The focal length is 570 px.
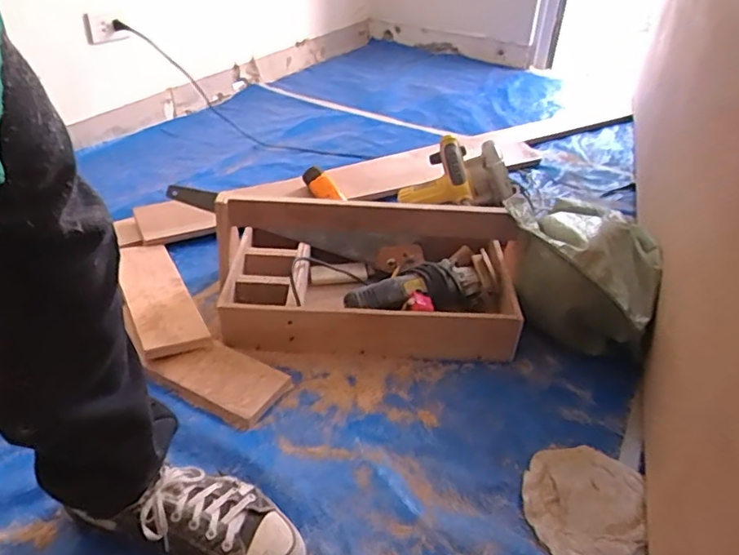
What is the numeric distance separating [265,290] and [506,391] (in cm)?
41.6

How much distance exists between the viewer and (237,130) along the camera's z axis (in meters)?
1.571

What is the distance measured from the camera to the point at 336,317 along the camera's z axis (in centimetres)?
92.5

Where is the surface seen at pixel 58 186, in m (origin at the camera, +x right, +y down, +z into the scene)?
(-0.207, -0.060, 0.381)

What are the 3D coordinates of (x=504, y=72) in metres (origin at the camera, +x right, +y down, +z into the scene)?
(0.516, -0.785, 2.193)

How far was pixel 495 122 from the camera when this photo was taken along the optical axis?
1.785 m

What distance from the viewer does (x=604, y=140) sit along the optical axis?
165.7 centimetres

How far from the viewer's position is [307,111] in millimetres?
1839

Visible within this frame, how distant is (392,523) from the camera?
670 millimetres

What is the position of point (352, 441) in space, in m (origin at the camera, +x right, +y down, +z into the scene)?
(-0.022, 0.221, 0.769)

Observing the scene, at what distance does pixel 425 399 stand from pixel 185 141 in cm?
107.2

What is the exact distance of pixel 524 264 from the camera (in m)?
0.912

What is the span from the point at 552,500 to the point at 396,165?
3.162 feet

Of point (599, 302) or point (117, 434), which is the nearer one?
point (117, 434)

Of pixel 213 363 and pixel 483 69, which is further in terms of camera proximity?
pixel 483 69

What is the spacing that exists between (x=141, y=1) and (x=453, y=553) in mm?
1459

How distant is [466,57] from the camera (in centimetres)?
229.6

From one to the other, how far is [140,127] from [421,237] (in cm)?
95.0

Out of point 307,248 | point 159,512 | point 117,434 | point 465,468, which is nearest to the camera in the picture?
point 117,434

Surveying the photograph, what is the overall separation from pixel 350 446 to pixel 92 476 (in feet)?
1.058

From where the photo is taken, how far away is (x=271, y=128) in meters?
1.625

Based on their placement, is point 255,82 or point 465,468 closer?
point 465,468

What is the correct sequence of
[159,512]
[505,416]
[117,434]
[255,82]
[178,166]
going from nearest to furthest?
1. [117,434]
2. [159,512]
3. [505,416]
4. [178,166]
5. [255,82]
